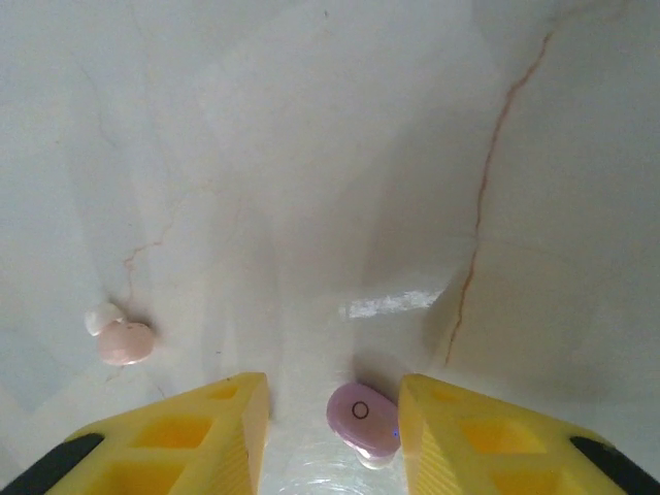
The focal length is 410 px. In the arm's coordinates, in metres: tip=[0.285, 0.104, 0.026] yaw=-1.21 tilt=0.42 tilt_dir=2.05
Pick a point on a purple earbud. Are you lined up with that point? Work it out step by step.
Purple earbud: pixel (362, 419)
Going straight down, the gripper lands at: (358, 347)
Error right in the picture: about 0.006 m
Error up in the picture: about -0.013 m
Picture right, in the arm's axes = (cos(yaw), sin(yaw)) = (cos(-1.21), sin(-1.21)) = (0.353, -0.936)
Picture up, in the arm's axes = (-sin(yaw), cos(yaw)) = (0.936, 0.353)
Move = error right * picture right + error up * picture up = 0.006 * (0.353, -0.936) + (-0.013) * (0.936, 0.353) = (-0.010, -0.010) m
Goal = tip + move = (0.285, 0.104) + (-0.010, -0.010) = (0.275, 0.094) m
Length of the move = sqrt((-0.010)^2 + (-0.010)^2) = 0.014 m
Lined up (within 0.02 m)? 0.014 < 0.02, so yes
